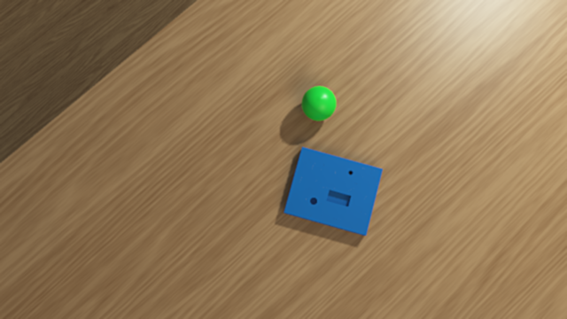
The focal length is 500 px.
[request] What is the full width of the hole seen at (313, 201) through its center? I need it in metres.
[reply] 0.01 m.
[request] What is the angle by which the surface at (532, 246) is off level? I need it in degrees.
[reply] 0°.
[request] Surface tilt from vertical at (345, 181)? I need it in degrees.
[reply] 90°.
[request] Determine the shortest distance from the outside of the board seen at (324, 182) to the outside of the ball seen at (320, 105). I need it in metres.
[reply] 0.04 m.
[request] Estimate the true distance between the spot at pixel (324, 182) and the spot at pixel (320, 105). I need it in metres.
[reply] 0.09 m.
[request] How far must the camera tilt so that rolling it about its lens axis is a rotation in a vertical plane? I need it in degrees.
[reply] 81°.
